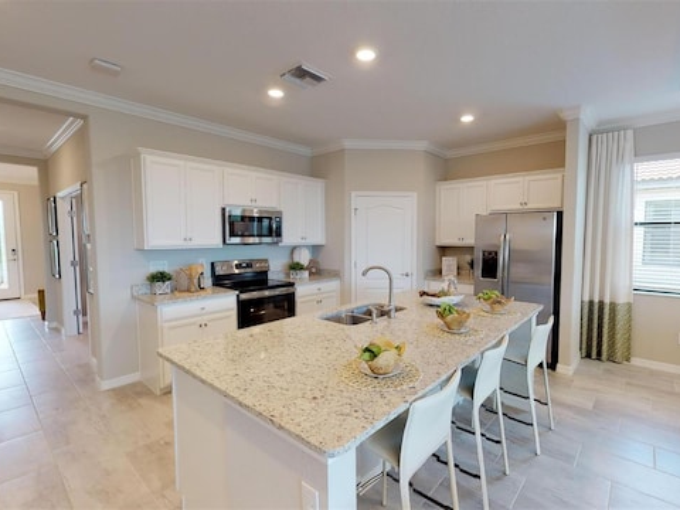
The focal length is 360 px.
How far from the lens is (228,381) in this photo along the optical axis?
1.48 metres

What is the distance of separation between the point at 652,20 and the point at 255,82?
268cm

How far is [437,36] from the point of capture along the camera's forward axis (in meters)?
2.17

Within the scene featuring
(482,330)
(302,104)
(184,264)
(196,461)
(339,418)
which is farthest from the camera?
(184,264)

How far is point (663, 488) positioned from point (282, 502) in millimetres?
2214

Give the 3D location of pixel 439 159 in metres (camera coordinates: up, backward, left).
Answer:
(1.36, -4.99, -1.44)

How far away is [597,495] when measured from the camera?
190 cm

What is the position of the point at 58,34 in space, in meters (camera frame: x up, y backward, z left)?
(1.35, -2.34, 1.70)

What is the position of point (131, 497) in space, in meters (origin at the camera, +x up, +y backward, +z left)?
(-1.36, -2.11, 1.15)

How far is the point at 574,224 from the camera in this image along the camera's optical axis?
3.41 meters

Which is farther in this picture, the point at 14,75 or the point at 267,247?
the point at 267,247

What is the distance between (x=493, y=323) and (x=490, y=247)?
1.88 meters

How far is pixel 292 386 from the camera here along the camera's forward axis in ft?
4.68

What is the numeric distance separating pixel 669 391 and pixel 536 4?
11.5 feet

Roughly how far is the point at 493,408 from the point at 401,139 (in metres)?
3.22

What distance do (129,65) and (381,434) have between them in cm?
299

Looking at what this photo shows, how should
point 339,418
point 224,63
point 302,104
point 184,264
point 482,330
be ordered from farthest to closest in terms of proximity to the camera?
point 184,264
point 302,104
point 224,63
point 482,330
point 339,418

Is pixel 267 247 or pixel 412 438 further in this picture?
pixel 267 247

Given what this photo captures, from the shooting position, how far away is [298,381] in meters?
1.47

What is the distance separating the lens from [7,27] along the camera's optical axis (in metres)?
2.29

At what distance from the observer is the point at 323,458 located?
106cm

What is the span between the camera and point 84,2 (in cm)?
201

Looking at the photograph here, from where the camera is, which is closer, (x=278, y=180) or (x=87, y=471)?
(x=87, y=471)
